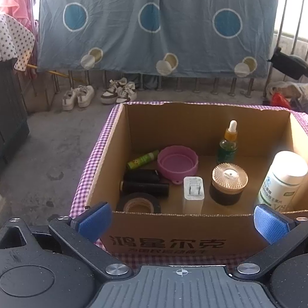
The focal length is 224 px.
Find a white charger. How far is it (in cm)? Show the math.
Pixel: (194, 194)
Edge pixels: (183, 195), (204, 195)
Apparent size = 204 − 183 = 21 px
Physical size ≈ 2.7 cm
Depth = focal length × physical size / apparent size = 224 × 2.7 / 21 = 28.8 cm
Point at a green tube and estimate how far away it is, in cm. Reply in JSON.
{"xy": [142, 159], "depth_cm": 37.3}
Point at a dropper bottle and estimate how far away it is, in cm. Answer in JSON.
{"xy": [228, 144], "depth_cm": 35.5}
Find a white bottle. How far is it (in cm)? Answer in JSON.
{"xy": [283, 179], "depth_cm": 25.2}
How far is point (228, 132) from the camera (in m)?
0.344
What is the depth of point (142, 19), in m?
1.222
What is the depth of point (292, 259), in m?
0.062
